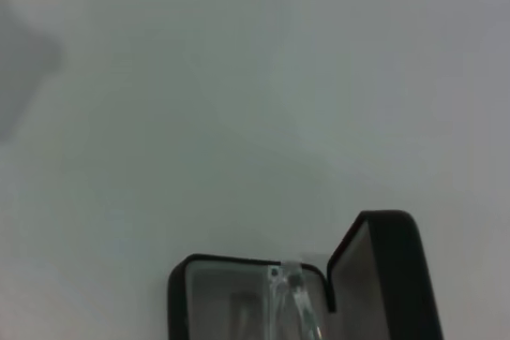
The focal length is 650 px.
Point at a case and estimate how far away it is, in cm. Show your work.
Position in the image: (226, 322)
Endpoints: (168, 320), (437, 320)
Span in the image = 437 - 168 = 269 px
True span ~ 9.2 cm
Distance from the camera = focal length * true span / span in the image = 650 * 9.2 / 269 = 22.2 cm
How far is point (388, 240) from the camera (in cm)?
20.8
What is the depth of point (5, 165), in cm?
23.7
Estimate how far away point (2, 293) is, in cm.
21.8
